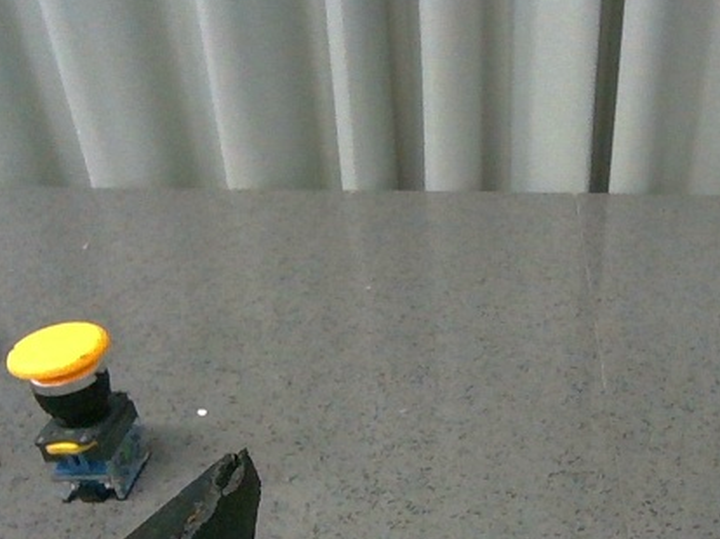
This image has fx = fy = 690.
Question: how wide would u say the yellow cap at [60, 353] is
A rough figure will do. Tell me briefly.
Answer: The width of the yellow cap at [60, 353] is 4 centimetres.

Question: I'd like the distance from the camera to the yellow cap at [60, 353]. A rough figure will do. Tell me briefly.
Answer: The distance from the camera to the yellow cap at [60, 353] is 28 centimetres.

